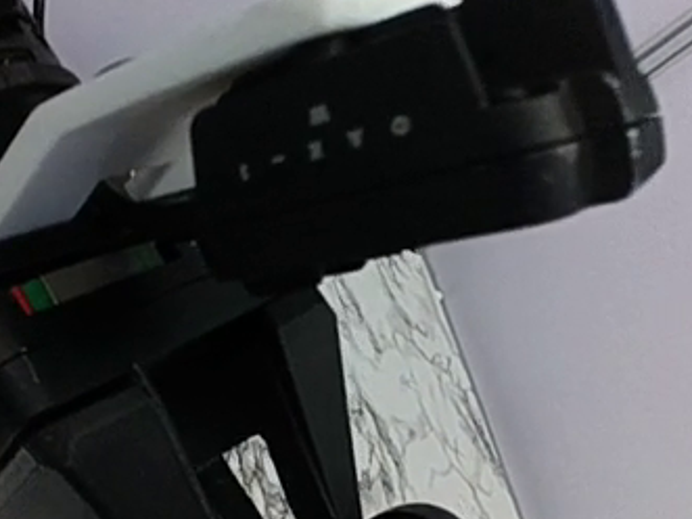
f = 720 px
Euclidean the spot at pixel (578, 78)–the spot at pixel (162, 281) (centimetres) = 8.0
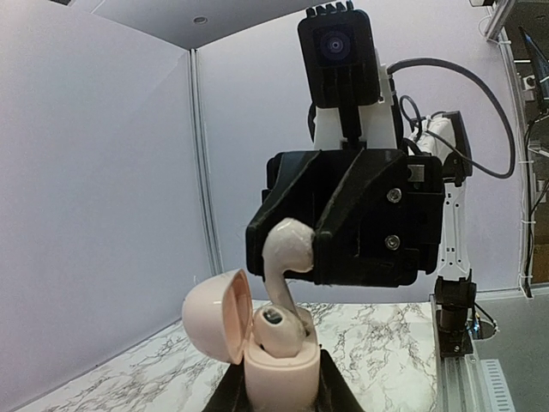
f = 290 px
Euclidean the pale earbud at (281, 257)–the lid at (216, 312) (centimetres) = 2.4
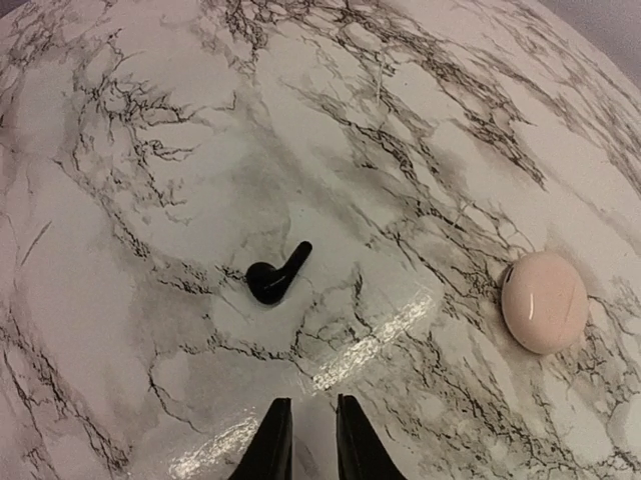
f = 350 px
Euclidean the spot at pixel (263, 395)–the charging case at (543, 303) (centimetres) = 12.6
